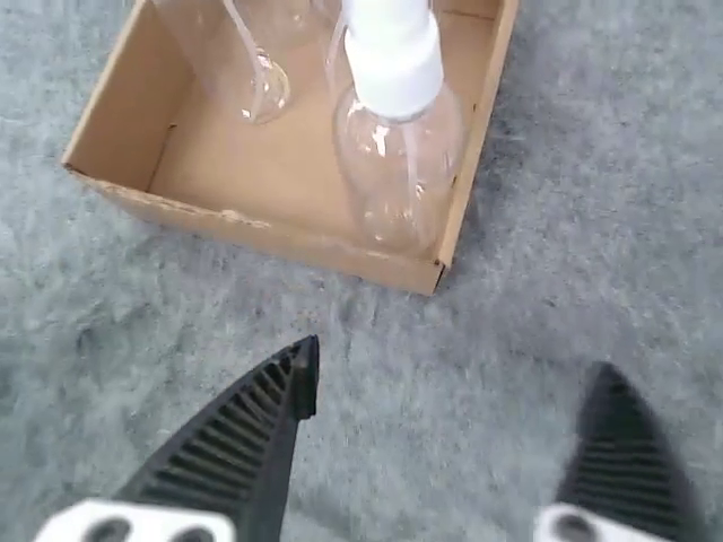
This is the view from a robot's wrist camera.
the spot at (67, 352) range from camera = 26.1 cm
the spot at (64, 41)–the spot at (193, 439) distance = 35.4 cm
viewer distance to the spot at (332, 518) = 23.8 cm
